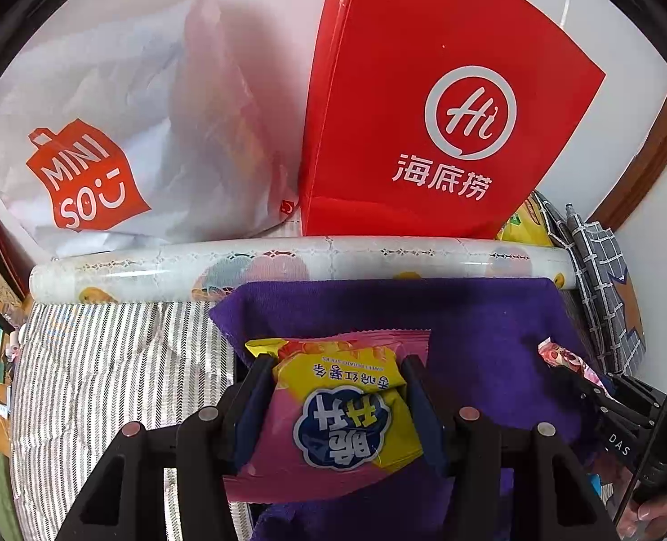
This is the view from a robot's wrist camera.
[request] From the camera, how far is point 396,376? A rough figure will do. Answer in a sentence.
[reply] Point 396,376 lies at roughly 10 cm from the camera.
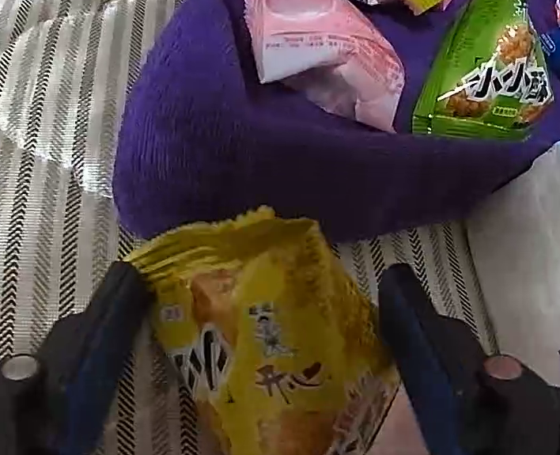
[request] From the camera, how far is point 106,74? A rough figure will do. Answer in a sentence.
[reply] Point 106,74 lies at roughly 15 cm from the camera.
